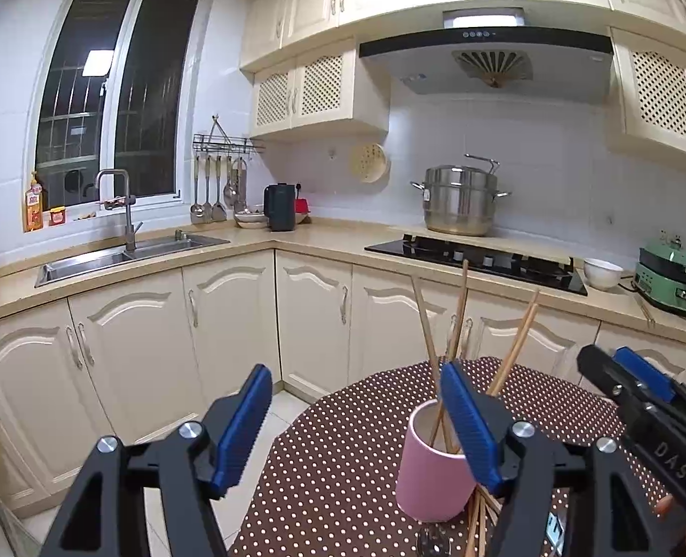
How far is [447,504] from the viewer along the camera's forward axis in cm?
21.2

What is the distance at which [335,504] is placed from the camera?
0.815 feet

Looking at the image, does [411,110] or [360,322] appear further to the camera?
[411,110]

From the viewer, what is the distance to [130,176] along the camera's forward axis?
1.223 m

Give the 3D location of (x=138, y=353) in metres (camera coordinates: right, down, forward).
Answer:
(-0.683, 0.240, 0.837)

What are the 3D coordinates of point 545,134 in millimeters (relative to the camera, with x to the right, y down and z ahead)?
(847, -624, 991)

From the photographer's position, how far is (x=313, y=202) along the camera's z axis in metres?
1.836

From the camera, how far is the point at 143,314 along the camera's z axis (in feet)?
2.770

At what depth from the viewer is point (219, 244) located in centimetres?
116.0

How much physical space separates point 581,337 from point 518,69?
38.22 inches

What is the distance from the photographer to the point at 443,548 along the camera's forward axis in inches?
7.41

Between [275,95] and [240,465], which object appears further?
[275,95]

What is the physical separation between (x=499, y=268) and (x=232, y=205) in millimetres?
1406

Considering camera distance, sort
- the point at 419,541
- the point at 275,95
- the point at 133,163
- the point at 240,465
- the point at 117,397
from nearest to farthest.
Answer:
1. the point at 240,465
2. the point at 419,541
3. the point at 117,397
4. the point at 133,163
5. the point at 275,95

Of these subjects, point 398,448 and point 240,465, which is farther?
point 398,448

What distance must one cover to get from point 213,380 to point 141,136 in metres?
1.247

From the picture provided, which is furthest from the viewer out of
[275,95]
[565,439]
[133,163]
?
[275,95]

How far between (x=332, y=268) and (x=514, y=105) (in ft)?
3.510

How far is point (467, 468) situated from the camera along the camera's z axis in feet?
0.643

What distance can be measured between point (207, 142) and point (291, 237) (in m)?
0.764

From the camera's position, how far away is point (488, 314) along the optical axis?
788mm

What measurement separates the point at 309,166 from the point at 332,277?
3.218 ft

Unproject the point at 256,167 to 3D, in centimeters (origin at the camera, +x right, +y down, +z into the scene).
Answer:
(-52.9, -67.5, 173.8)
